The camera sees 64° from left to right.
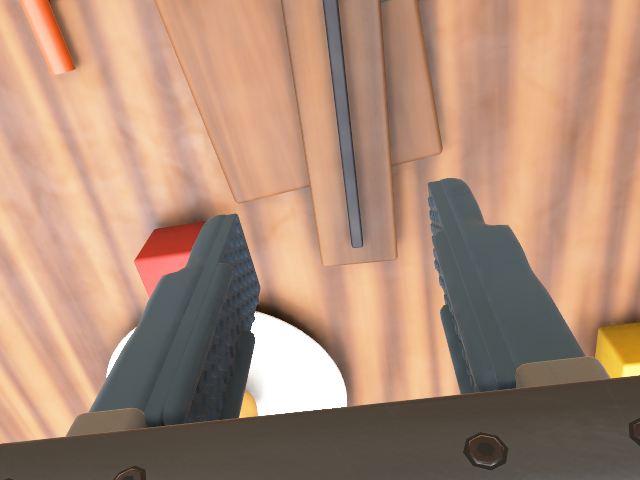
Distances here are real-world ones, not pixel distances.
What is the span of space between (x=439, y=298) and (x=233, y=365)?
34.4cm

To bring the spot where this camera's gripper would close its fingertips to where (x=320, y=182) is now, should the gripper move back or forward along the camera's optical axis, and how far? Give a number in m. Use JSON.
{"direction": "forward", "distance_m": 0.213}

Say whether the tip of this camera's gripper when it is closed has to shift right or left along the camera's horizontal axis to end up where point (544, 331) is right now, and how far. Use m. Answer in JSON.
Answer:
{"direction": "right", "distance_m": 0.031}

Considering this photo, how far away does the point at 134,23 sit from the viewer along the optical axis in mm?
338

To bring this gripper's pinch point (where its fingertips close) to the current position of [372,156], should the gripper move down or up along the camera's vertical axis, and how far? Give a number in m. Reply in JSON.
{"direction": "up", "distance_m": 0.058}

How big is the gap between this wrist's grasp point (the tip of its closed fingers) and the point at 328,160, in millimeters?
211

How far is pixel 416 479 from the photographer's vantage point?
0.056 meters

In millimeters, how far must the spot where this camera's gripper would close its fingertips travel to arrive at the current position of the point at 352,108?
205

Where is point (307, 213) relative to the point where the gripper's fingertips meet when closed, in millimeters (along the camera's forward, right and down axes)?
(252, -16, -21)

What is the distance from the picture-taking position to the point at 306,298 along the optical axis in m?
0.448

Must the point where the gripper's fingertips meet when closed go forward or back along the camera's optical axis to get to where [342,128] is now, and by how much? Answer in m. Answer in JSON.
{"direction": "forward", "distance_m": 0.184}

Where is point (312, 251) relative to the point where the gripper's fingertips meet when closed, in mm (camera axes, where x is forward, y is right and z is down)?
(270, -12, 10)

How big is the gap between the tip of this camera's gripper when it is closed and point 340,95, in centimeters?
19.6

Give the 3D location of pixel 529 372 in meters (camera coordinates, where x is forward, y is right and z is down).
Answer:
(0.076, 0.031, 0.020)

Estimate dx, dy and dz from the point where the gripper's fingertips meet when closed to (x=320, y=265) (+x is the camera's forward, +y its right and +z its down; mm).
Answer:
(277, -5, 22)

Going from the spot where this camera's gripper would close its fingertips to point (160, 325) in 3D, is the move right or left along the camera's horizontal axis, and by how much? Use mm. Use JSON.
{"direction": "left", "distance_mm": 39}

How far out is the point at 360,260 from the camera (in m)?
0.399

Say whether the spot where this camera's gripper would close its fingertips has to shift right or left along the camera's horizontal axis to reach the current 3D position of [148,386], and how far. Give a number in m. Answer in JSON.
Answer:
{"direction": "left", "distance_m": 0.036}

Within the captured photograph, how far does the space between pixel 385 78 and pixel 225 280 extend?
0.245 metres

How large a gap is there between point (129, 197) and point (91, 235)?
0.171 ft
